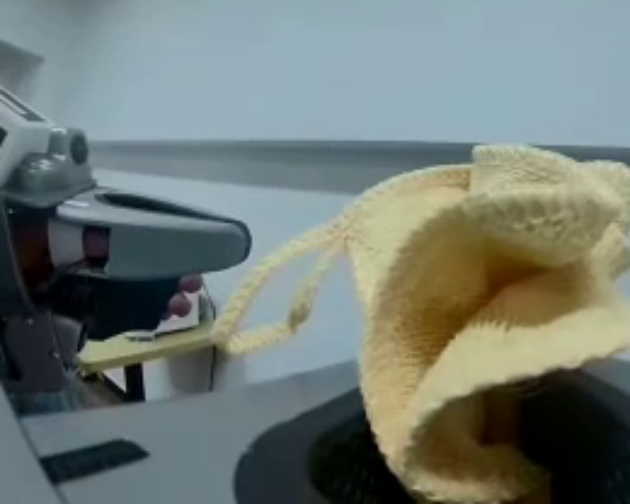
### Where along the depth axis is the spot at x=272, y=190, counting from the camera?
60.7 inches

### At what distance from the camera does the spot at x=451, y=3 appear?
34.7 inches

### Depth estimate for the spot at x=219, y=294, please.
66.6 inches

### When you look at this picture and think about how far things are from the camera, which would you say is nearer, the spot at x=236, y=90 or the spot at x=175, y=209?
the spot at x=175, y=209

